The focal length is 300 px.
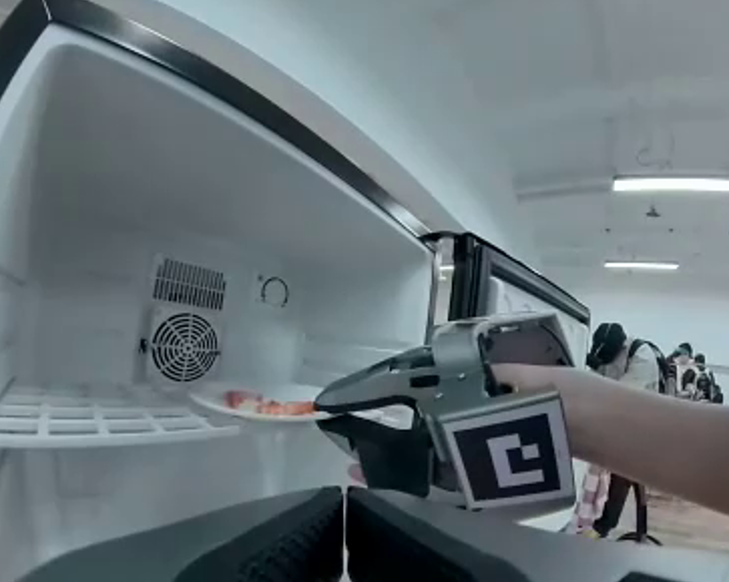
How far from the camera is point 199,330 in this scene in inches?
12.90

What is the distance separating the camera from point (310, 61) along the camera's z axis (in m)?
1.250

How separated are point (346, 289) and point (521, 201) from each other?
439.8 centimetres

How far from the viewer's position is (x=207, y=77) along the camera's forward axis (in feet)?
0.460

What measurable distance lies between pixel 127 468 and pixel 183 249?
263 mm

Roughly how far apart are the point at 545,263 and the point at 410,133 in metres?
4.733

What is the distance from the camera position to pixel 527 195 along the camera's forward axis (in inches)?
152.56

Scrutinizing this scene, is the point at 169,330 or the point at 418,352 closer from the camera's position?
the point at 418,352

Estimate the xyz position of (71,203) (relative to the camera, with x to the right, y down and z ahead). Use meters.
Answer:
(-0.252, -0.087, 0.197)

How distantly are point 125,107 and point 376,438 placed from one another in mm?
257

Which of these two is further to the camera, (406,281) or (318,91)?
(318,91)

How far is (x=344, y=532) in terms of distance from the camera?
3.46 inches

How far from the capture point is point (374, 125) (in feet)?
5.230

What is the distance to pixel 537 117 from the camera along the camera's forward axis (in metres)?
2.792

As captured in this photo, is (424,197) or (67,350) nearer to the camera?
(67,350)

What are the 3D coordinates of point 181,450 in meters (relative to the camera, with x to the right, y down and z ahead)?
(-0.223, 0.191, 0.299)

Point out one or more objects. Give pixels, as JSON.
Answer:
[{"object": "plate", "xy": [256, 404]}]

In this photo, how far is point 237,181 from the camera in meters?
0.213
